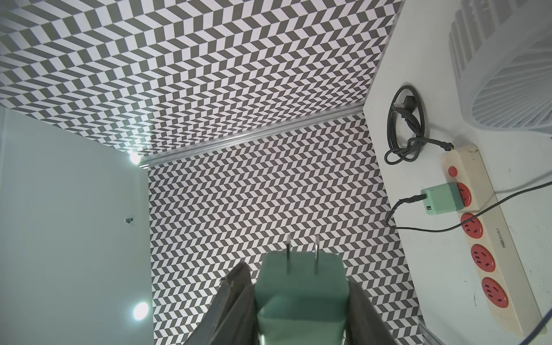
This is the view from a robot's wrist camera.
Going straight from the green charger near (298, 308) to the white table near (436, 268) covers 509 mm.
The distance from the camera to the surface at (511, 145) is 230 mm.
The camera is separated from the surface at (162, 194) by 763 mm.
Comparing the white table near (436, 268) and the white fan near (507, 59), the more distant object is the white table.
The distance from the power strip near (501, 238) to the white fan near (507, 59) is 255 mm.
